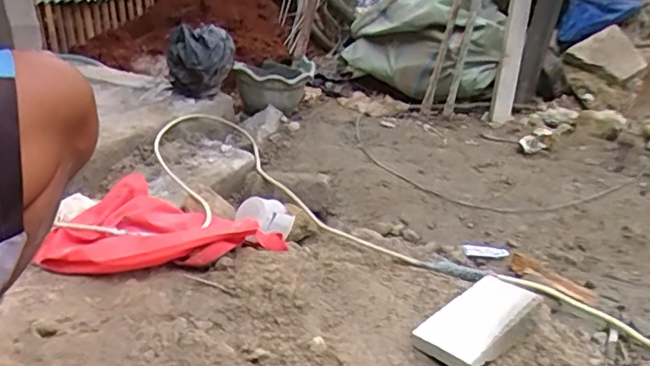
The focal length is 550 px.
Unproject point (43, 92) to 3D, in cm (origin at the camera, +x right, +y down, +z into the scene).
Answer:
(-24.3, -7.8, 46.9)

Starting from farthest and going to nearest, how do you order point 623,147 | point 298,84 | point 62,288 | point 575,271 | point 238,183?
point 298,84 → point 623,147 → point 238,183 → point 575,271 → point 62,288

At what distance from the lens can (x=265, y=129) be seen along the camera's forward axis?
157.8cm

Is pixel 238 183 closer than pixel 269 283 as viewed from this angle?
No

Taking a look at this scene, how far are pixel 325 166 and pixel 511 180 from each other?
0.48m

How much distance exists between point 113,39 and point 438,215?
5.338 feet

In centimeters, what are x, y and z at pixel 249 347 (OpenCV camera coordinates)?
(-11.0, 23.8, 78.9)

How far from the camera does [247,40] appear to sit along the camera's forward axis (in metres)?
2.21

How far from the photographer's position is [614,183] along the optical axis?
134.7 centimetres

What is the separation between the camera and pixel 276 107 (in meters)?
1.61

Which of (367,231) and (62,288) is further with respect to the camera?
(367,231)

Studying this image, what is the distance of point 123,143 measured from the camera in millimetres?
1226

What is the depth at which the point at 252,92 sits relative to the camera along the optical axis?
5.380 feet

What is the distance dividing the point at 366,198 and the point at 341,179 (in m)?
0.09

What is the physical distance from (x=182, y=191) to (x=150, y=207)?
0.16m

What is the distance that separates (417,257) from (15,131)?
0.80 meters

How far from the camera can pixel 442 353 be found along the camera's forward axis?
2.495ft

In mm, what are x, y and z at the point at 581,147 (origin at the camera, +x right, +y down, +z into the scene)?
(706, -97, 1522)

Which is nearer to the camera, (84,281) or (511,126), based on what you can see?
(84,281)

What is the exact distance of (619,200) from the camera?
128.4 centimetres

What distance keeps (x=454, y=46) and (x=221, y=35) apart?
29.54 inches

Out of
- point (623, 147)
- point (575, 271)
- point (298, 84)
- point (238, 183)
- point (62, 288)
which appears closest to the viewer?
point (62, 288)

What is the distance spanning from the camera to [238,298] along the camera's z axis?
2.872 ft
